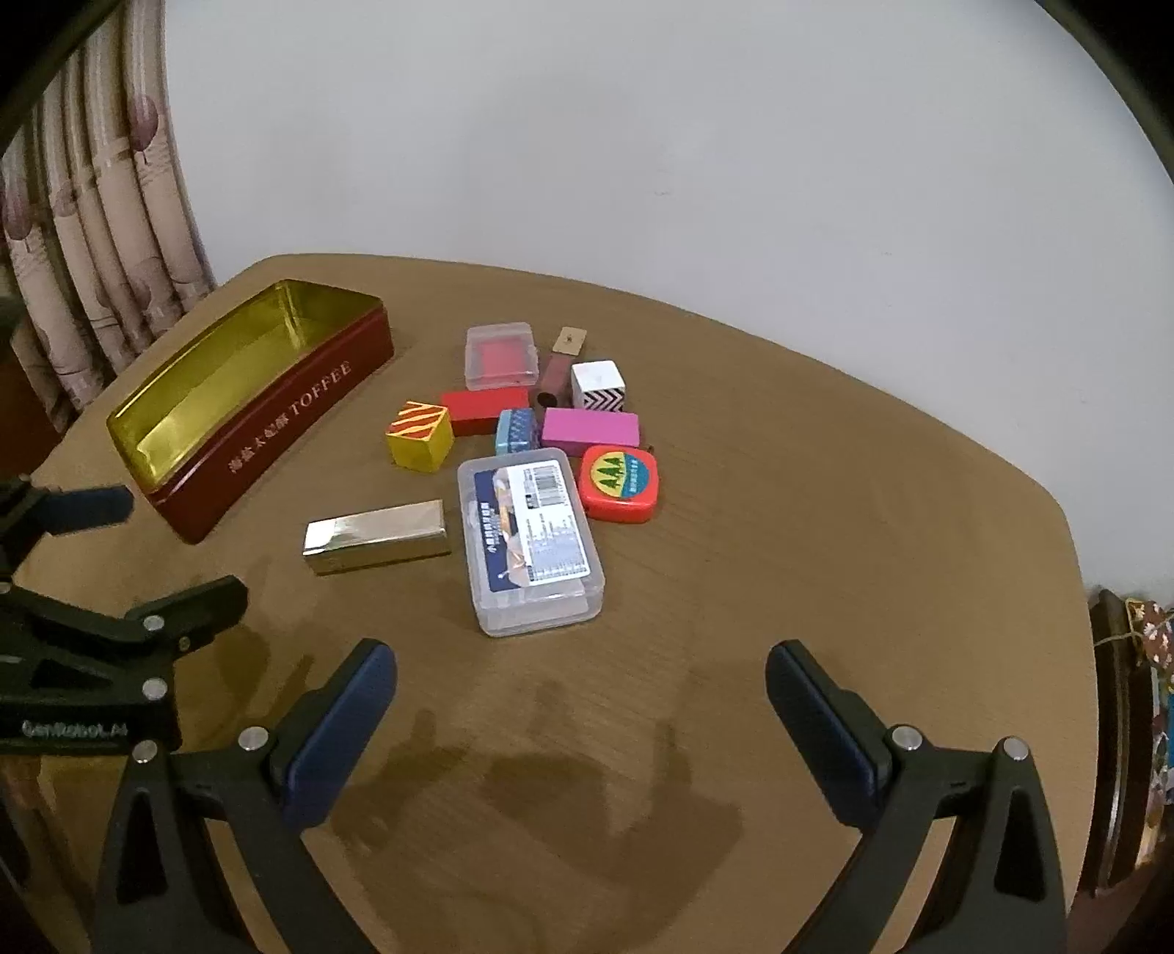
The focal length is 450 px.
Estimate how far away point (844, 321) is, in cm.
37.2
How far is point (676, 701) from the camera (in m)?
0.194
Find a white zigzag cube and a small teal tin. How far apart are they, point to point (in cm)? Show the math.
White zigzag cube: at (599, 384), depth ≈ 28.8 cm
Small teal tin: at (516, 428), depth ≈ 25.7 cm
Gap in the image plane ≈ 6.0 cm
Depth gap = 28.8 - 25.7 = 3.1 cm
Distance = sqrt(gap in the image plane^2 + depth gap^2) = sqrt(6.0^2 + 3.1^2) = 6.8 cm
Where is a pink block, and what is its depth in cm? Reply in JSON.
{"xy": [591, 428], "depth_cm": 27.7}
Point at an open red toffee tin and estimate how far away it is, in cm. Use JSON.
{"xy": [287, 432], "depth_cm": 27.7}
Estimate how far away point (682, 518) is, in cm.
26.9
